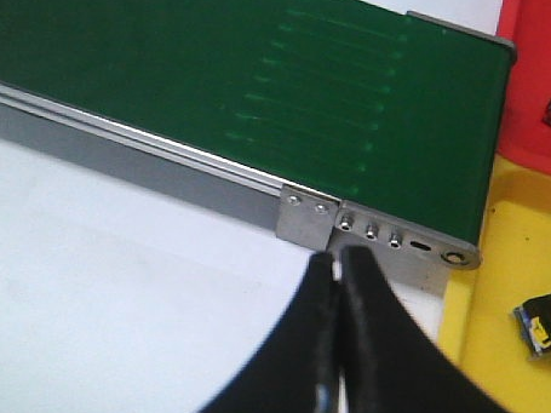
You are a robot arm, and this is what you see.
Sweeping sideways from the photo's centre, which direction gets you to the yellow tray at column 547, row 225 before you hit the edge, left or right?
Right.
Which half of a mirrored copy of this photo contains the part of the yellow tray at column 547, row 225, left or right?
Left.
